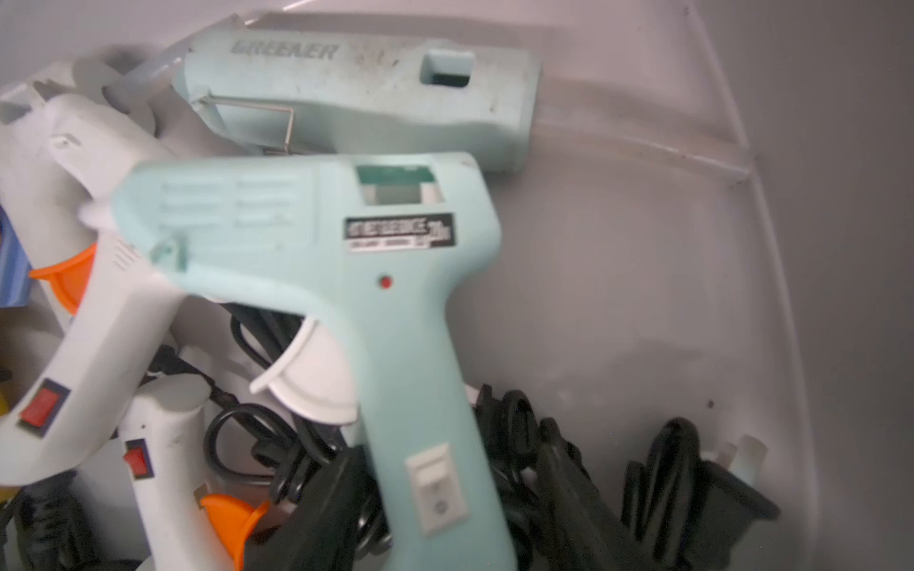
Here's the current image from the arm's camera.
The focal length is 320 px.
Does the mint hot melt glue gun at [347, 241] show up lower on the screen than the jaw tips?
no
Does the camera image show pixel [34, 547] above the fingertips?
no
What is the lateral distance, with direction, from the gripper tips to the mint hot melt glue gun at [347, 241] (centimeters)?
left: 2.7 cm
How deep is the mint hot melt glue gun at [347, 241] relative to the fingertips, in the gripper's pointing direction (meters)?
0.015 m
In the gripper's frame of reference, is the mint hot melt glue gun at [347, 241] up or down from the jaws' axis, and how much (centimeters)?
up: 6.0 cm
